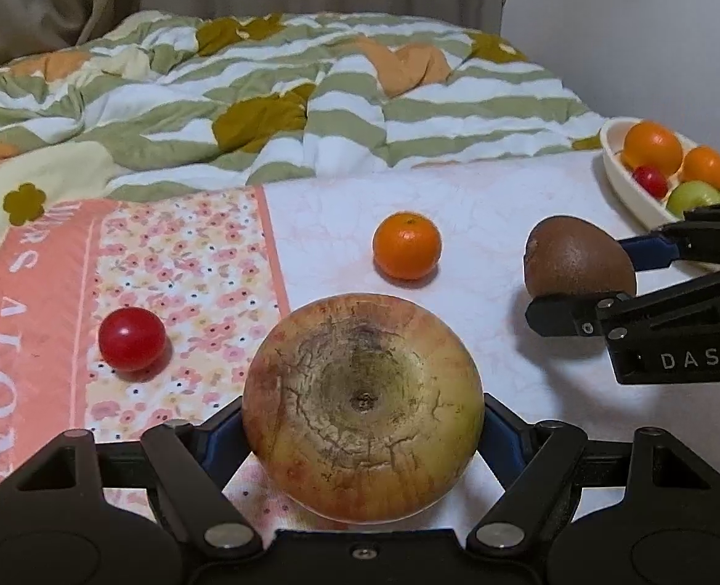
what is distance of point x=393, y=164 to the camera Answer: Maybe 65.0cm.
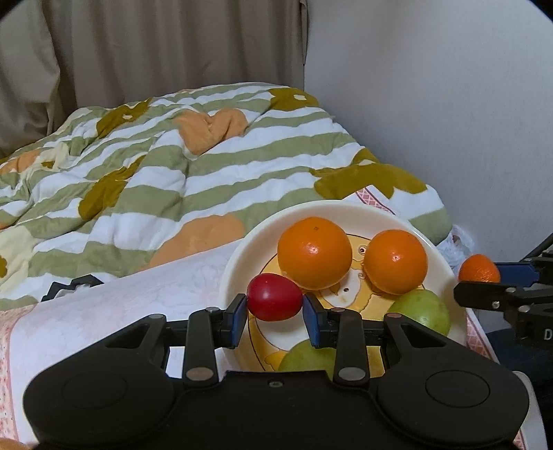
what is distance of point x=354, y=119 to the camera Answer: Maybe 87.2cm.
